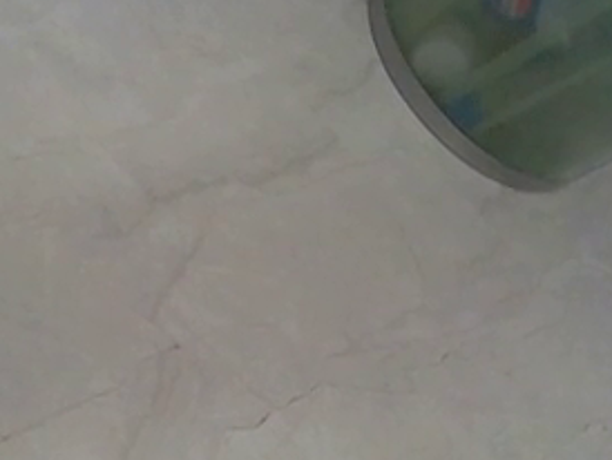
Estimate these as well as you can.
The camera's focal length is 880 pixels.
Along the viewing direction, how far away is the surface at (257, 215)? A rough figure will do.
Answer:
48 centimeters
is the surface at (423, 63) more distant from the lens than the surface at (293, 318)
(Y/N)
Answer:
Y
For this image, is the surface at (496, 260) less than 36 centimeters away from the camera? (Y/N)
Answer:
N
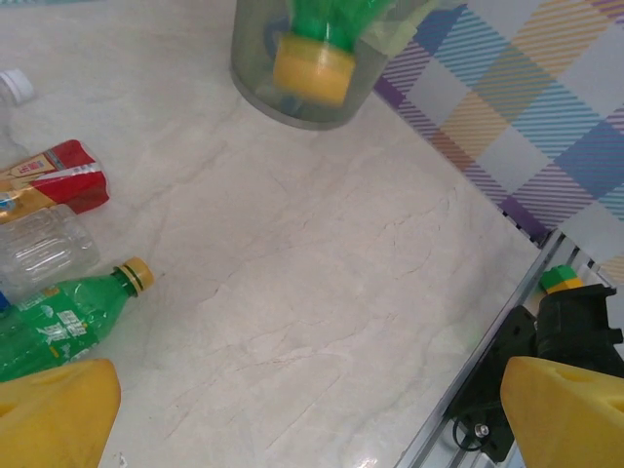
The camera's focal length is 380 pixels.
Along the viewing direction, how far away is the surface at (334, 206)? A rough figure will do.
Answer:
50 centimeters
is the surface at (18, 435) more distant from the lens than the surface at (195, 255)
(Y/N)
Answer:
N
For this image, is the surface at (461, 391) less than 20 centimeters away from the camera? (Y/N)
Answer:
N
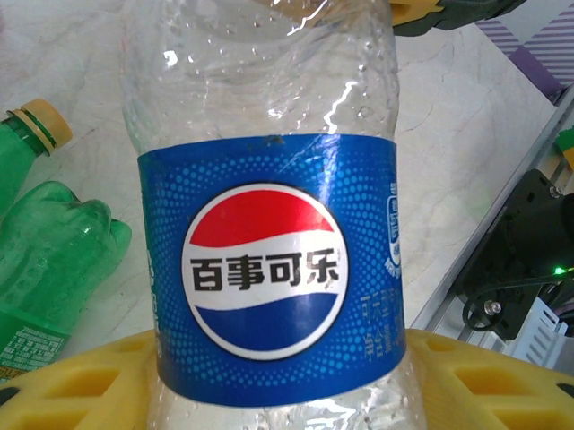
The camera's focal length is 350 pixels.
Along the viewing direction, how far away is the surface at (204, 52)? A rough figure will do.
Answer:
7 centimeters
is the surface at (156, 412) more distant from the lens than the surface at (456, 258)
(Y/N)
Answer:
N
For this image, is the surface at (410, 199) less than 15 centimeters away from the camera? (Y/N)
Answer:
N
